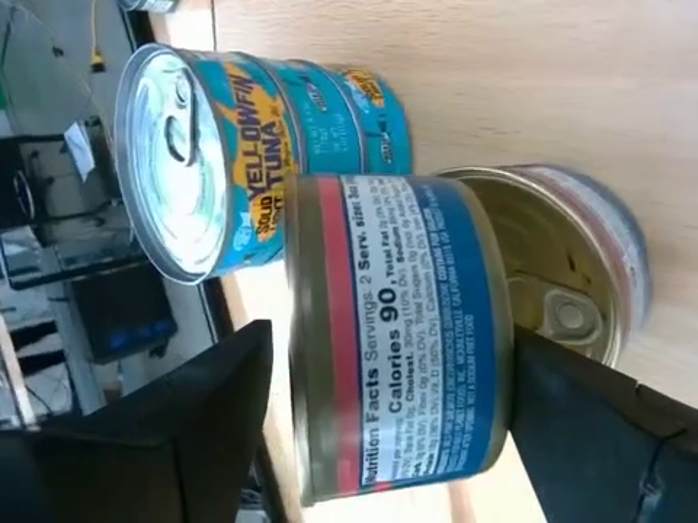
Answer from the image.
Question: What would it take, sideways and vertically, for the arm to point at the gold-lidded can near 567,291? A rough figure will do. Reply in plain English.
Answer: For a straight-on approach to the gold-lidded can near 567,291, shift the end effector 5 centimetres to the right and 1 centimetre up.

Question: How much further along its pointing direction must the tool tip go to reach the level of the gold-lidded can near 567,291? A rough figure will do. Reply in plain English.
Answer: Along where the gripper points, the separation between its tips and the gold-lidded can near 567,291 is 2 centimetres.

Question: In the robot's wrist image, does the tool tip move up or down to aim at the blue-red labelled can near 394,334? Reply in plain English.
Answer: In image space, the end effector points at the blue-red labelled can near 394,334 after moving up.

